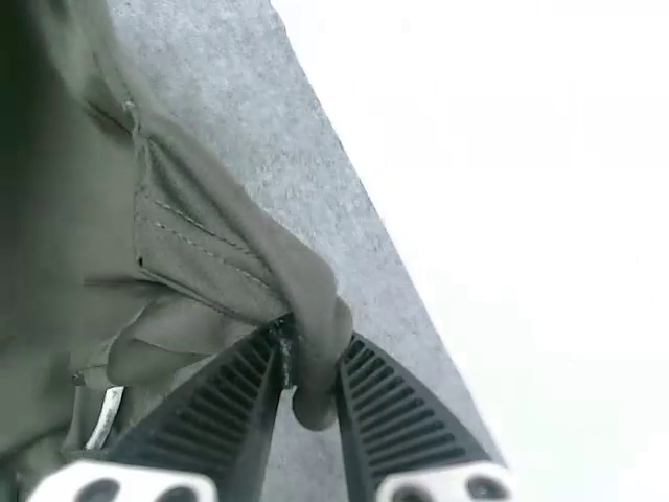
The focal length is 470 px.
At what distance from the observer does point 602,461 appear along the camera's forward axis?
16.85 inches

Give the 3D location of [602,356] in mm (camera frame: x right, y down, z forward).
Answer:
(212, 86, 389)

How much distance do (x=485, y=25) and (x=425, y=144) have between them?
0.347 ft

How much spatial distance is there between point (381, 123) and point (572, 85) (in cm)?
16.7

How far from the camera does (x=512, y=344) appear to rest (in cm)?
44.4

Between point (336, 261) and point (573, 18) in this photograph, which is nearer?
point (573, 18)

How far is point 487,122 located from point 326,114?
165 millimetres

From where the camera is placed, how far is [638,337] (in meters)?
0.36

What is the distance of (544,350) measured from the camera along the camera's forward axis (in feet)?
1.40

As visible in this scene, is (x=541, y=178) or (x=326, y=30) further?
(x=326, y=30)

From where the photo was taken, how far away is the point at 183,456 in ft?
0.27

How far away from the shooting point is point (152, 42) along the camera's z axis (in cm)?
37.8

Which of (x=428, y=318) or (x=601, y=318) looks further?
(x=428, y=318)

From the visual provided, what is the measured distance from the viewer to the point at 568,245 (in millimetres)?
374

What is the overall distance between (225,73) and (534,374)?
0.39 m

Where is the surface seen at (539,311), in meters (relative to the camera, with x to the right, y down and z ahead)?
(0.170, 0.052, 0.413)

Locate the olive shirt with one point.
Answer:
(127, 252)

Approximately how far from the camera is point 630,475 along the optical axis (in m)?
0.41
